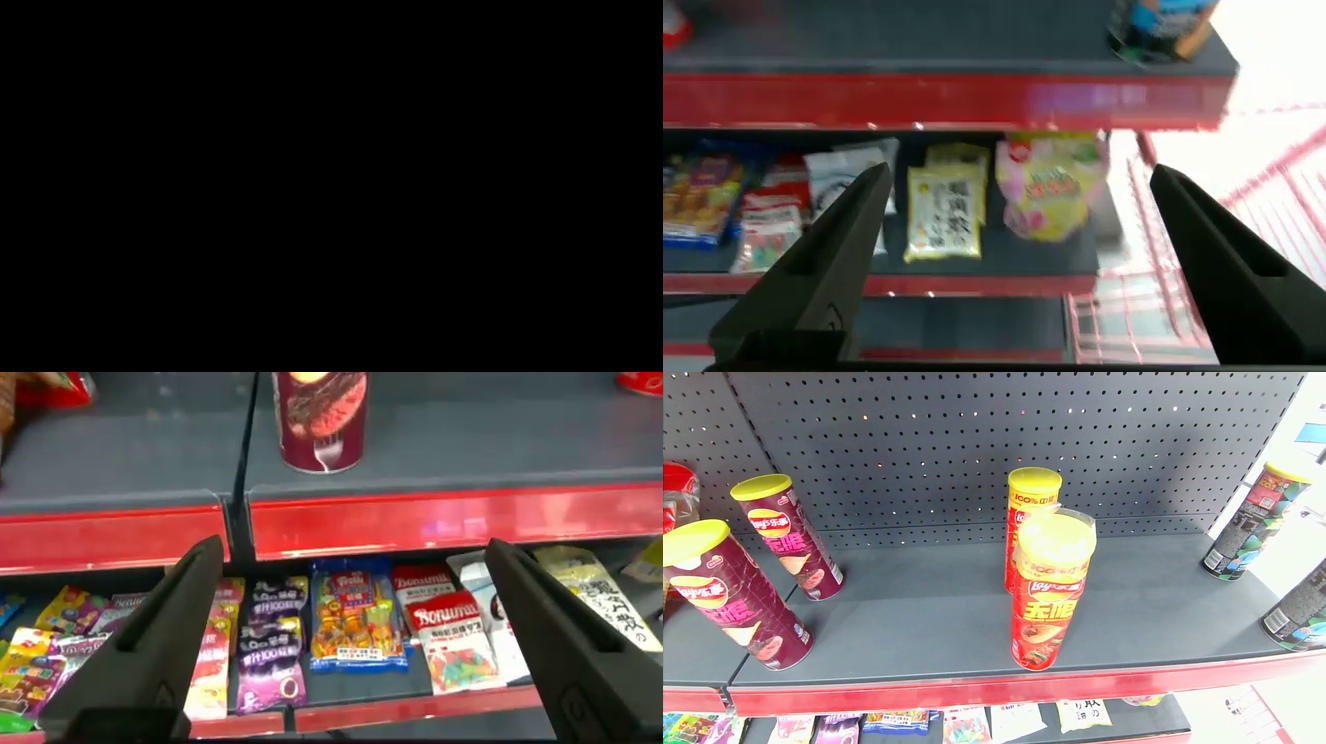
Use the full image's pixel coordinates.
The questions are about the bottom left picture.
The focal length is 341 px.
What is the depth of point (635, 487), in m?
0.24
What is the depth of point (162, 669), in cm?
7.9
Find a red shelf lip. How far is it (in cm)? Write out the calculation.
Pixel: (414, 517)
Edges: (456, 493), (460, 546)
Size in the image = √((460 - 456)² + (546 - 493)²) = 53 px
Physical size ≈ 3.9 cm
Depth = focal length · physical size / size in the image = 341 · 3.9 / 53 = 25.1 cm
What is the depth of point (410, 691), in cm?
54.6
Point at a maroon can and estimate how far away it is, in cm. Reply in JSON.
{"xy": [319, 419], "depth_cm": 21.7}
